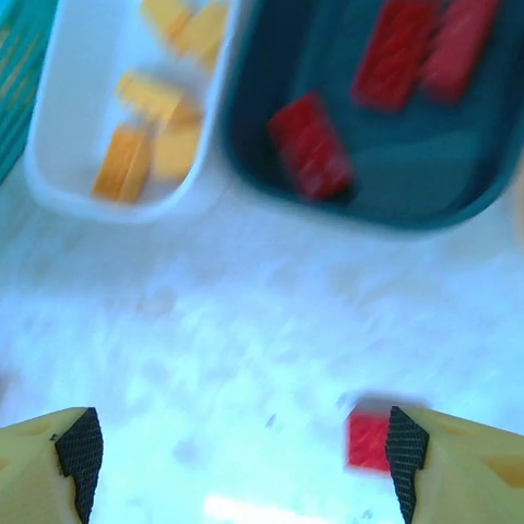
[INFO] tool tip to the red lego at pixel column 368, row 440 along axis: 116 millimetres
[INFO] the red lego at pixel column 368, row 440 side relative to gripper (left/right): Right
